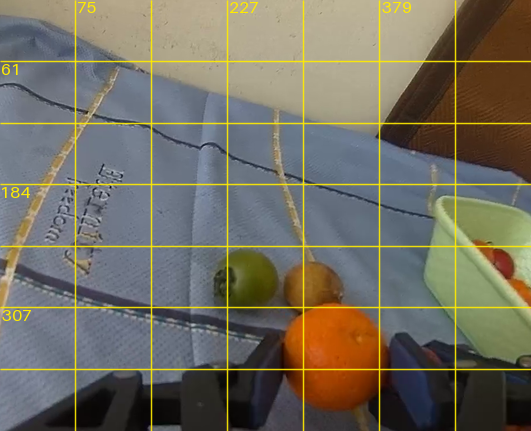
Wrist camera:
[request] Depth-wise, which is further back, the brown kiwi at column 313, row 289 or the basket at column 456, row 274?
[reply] the basket
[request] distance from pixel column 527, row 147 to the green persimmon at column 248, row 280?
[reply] 42 centimetres
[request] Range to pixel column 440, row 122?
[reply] 42 centimetres
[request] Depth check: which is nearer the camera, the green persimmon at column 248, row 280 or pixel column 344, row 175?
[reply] the green persimmon at column 248, row 280
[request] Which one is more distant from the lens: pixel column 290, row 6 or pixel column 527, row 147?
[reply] pixel column 527, row 147
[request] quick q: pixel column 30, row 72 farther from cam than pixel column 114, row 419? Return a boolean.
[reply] true
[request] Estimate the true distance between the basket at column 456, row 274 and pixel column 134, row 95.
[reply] 28 centimetres
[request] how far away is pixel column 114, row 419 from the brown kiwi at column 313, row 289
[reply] 14 centimetres
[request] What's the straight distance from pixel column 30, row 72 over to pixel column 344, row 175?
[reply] 28 centimetres
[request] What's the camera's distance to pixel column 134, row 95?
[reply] 34 centimetres
